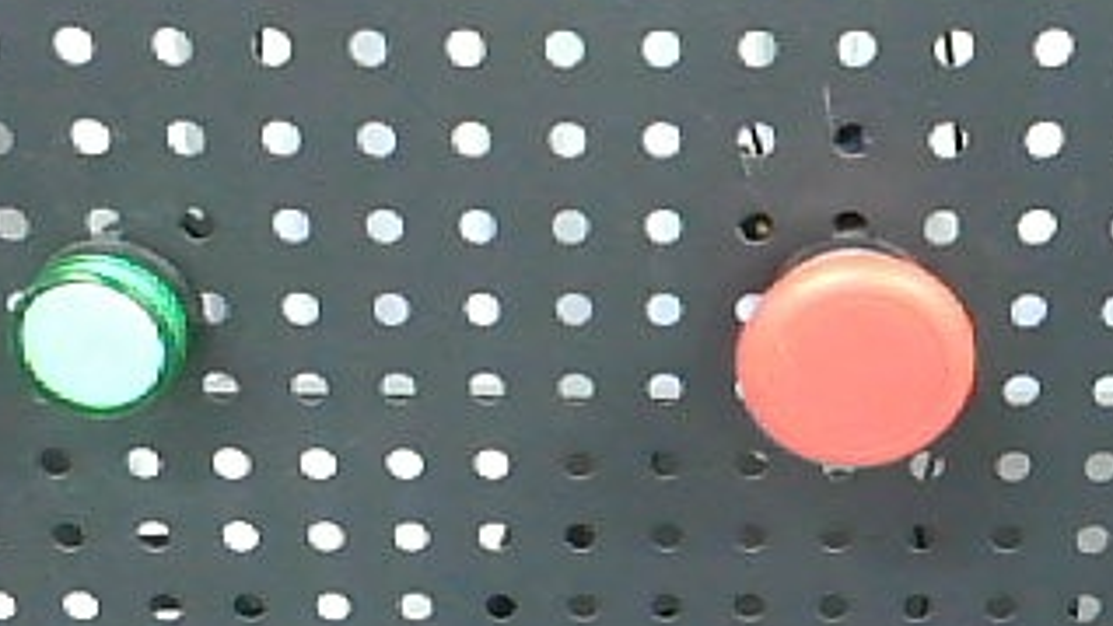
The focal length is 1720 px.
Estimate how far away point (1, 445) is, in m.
0.314
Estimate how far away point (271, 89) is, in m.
0.281
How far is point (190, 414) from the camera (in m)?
0.308
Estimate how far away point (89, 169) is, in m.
0.290
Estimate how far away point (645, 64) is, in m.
0.280
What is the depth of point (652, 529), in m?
0.320
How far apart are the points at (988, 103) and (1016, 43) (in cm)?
1.1
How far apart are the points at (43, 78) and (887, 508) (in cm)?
16.4
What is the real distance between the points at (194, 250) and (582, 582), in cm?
9.4
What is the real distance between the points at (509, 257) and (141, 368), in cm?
6.4
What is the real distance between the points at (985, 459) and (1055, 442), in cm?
1.3
